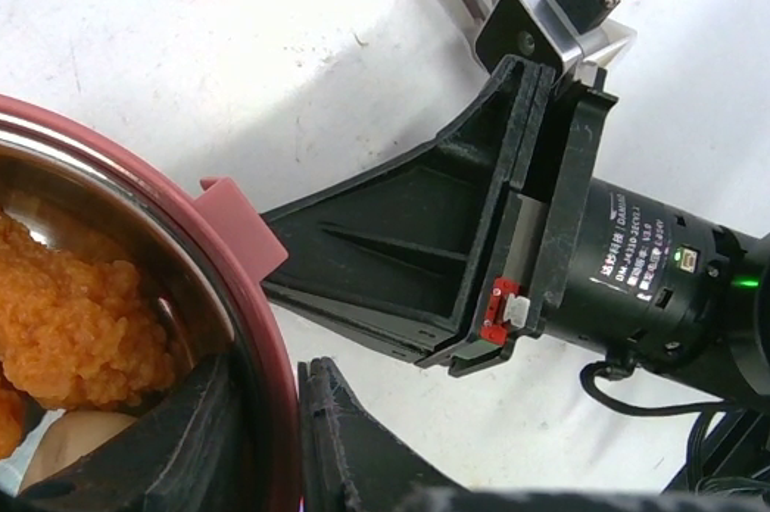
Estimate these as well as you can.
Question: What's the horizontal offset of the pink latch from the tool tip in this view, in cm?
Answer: Just about 0.3 cm left.

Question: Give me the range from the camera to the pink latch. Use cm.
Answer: I'd say 14.9 cm.

